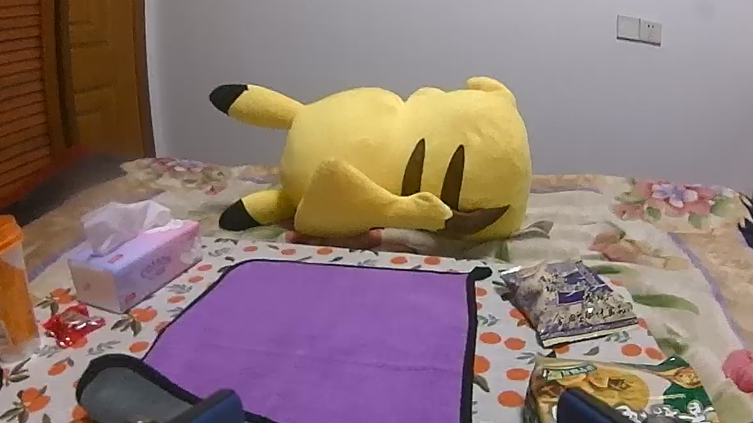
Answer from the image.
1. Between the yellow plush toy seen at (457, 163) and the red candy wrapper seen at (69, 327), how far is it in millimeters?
514
